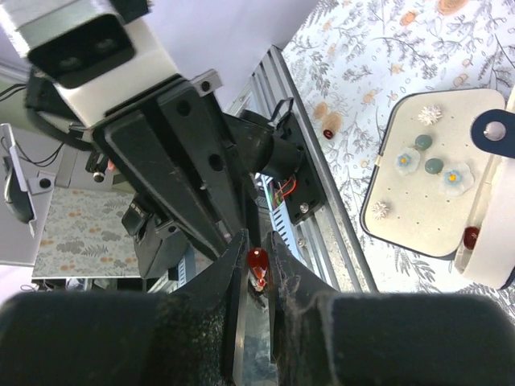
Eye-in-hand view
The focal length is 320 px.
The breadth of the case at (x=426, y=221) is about 11.1 centimetres.
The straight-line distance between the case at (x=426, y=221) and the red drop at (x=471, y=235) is 4.0 centimetres.
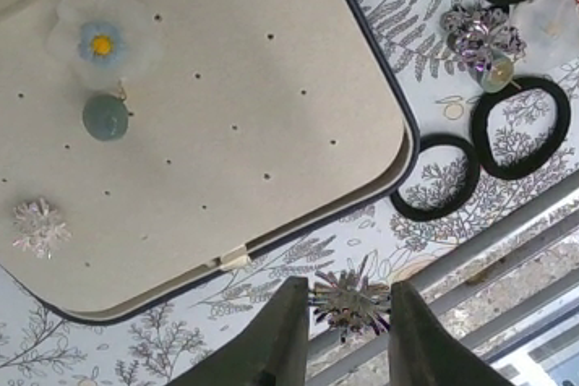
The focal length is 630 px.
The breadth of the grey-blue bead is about 1.3 centimetres.
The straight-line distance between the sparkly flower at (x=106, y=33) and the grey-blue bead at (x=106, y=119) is 2.7 centimetres.
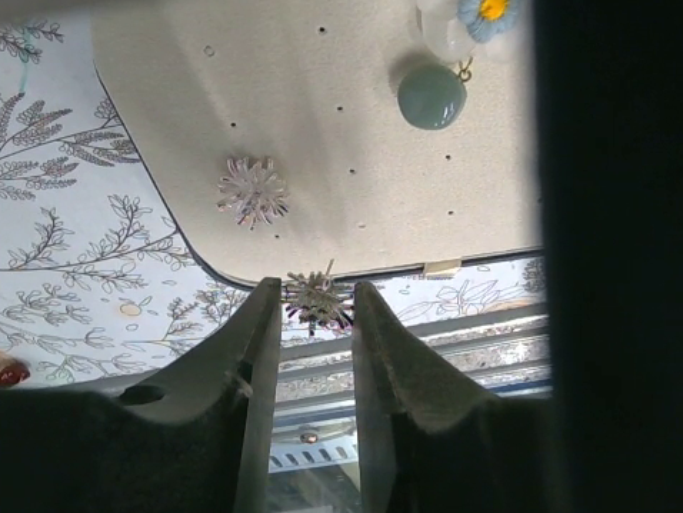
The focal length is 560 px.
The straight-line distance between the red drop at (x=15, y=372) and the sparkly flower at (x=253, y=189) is 20.2 centimetres.
